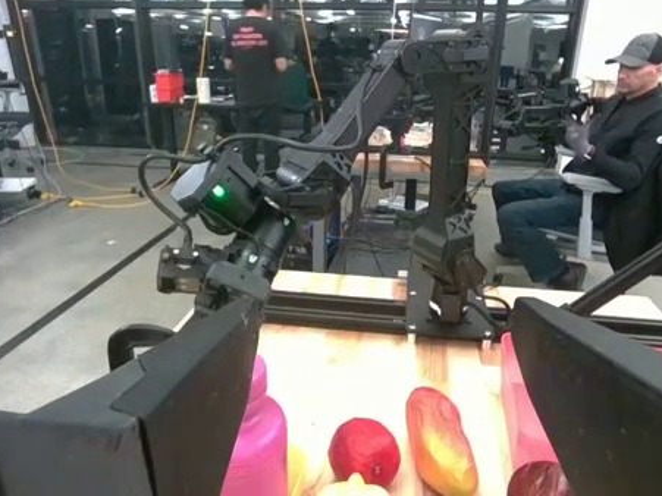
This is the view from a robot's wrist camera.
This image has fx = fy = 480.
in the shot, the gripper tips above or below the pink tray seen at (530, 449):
Above
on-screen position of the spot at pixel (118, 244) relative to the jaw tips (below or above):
Above
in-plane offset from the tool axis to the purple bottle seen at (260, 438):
Left 0.077 meters, down 0.204 meters
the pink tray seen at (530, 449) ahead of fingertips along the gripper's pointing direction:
0.270 meters
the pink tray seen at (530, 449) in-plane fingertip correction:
Right 0.168 meters, down 0.302 meters
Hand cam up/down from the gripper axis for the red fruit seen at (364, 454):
Down
